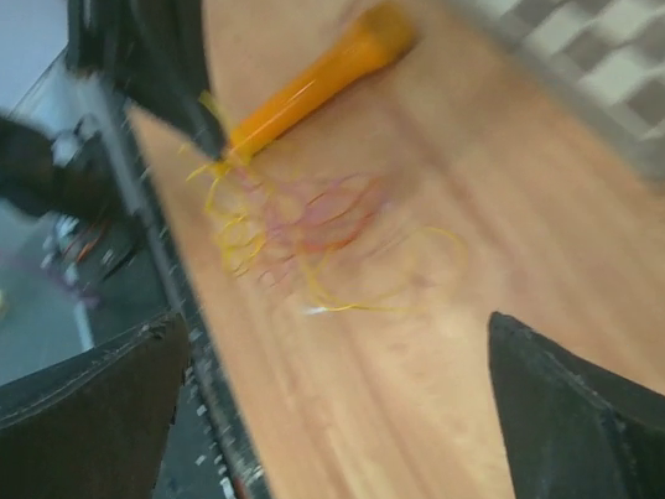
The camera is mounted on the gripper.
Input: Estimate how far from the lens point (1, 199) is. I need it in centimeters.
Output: Roughly 55.7 cm
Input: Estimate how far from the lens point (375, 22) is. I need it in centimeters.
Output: Roughly 44.1 cm
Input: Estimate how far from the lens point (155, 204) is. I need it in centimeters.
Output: Roughly 61.3 cm
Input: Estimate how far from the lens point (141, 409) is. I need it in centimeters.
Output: Roughly 11.9 cm
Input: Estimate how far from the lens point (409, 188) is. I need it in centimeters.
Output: Roughly 43.6 cm
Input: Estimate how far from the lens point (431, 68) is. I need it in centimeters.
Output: Roughly 45.3 cm
